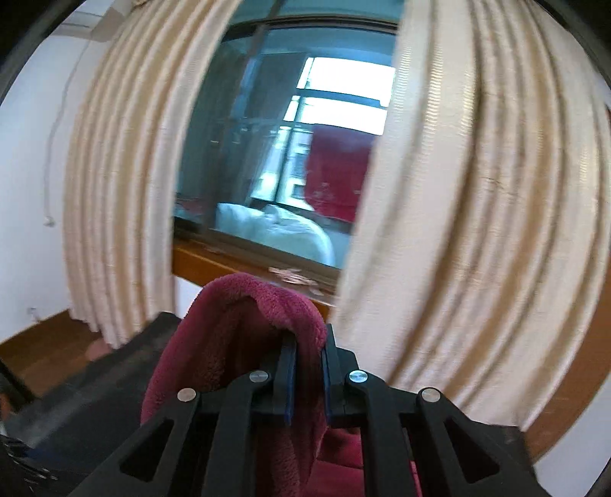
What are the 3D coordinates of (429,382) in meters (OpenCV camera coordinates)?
(0.259, 0.250, 0.410)

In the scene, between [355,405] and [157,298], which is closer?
[355,405]

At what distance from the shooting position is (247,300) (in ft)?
0.312

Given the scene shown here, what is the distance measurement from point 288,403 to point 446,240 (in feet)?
1.273

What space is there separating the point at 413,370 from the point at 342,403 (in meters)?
0.453

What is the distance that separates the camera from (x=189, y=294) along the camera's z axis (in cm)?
78.6

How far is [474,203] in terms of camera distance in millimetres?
319

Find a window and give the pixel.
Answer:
(290, 161)

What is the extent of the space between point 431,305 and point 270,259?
0.510 m

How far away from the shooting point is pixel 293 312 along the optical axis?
0.308 feet

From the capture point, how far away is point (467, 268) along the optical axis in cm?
34.4

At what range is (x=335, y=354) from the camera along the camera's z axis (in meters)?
0.088

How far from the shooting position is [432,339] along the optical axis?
15.46 inches

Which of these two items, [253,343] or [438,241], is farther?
[438,241]

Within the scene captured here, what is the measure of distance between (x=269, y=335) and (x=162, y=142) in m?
0.751

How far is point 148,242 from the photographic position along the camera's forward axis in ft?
2.117

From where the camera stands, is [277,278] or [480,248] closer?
[480,248]

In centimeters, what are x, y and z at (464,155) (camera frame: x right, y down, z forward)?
(26.6, -18.7, 30.3)
